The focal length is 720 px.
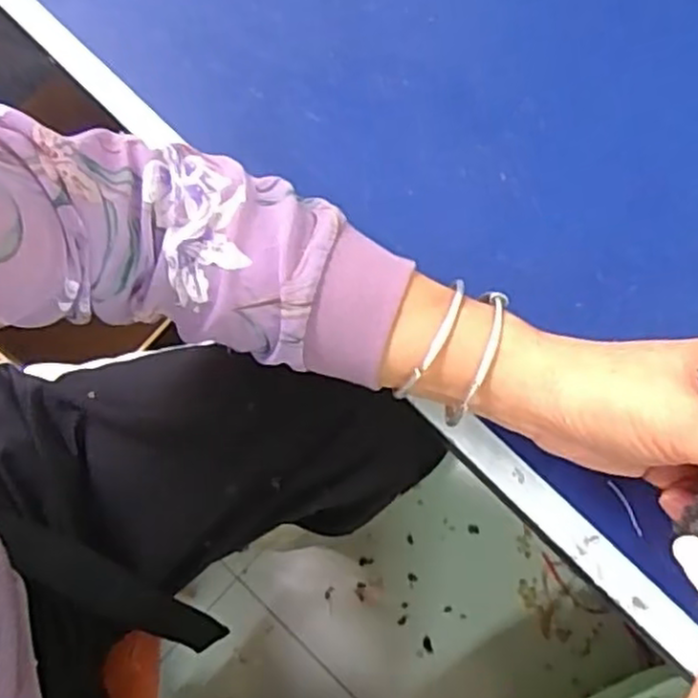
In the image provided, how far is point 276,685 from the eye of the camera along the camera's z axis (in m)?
0.828

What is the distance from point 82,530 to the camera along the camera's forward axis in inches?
18.45

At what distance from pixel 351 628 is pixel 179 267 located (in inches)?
24.71

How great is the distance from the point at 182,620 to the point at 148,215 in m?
0.348

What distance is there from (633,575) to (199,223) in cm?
27.1

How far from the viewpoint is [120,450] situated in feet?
1.521

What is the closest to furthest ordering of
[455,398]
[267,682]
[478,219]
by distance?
[455,398] < [478,219] < [267,682]

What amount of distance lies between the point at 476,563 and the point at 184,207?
2.193 ft

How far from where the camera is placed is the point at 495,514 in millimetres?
901

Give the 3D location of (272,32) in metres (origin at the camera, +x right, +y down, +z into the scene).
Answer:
(-0.051, -0.208, 0.464)

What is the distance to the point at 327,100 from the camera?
0.447 meters

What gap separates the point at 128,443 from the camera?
1.519 feet

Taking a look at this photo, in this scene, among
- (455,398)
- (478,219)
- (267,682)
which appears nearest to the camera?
(455,398)

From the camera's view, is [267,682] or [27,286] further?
[267,682]

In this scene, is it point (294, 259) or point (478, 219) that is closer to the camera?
point (294, 259)

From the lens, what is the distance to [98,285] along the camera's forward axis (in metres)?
0.343

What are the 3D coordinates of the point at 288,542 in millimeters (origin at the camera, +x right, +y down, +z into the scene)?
(-74, 234, 885)

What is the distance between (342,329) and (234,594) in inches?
24.14

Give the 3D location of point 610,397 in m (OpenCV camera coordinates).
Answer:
(0.108, 0.020, 0.300)

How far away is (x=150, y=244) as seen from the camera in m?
0.346

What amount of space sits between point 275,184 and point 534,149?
0.172 meters

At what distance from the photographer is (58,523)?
18.23 inches

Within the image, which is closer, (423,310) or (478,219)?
(423,310)
